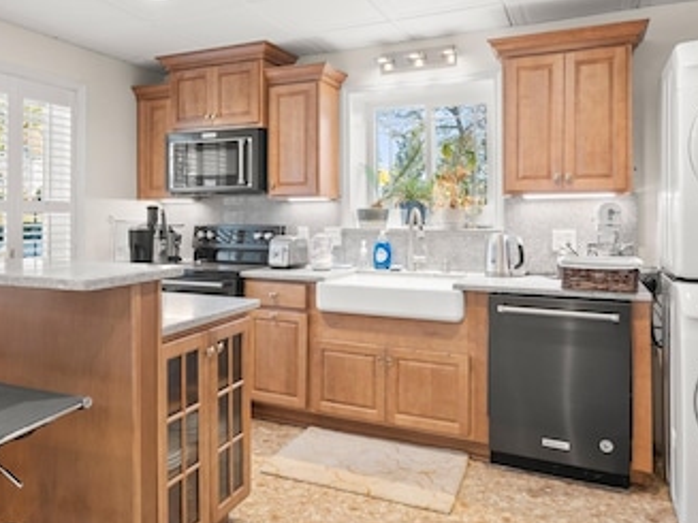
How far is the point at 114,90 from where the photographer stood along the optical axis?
433 centimetres

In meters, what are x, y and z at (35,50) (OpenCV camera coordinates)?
(-2.12, -1.42, 3.62)

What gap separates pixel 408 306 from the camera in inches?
135

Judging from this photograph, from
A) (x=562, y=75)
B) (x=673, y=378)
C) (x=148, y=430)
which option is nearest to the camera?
(x=148, y=430)

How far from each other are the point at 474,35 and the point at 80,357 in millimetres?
3208

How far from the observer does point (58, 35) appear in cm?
369

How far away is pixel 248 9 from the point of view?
3.27 m

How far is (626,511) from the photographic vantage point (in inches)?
118

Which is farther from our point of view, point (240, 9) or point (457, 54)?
point (457, 54)

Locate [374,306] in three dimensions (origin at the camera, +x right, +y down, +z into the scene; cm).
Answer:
(13, 25, 351)

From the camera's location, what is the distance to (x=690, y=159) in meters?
2.63

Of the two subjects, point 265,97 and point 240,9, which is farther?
point 265,97

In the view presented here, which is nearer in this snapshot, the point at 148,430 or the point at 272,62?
the point at 148,430

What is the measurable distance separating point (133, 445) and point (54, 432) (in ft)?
1.13

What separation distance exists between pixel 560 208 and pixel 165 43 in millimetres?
2888

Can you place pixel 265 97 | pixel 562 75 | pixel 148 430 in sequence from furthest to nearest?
pixel 265 97 → pixel 562 75 → pixel 148 430

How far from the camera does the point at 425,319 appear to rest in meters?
3.43

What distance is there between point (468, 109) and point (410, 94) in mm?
424

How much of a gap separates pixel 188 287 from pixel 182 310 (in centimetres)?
183

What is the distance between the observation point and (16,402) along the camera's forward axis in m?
1.72

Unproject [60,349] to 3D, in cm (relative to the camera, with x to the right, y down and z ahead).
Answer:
(-98, 29, 194)

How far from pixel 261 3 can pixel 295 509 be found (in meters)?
2.65

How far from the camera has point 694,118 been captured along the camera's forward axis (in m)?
2.60
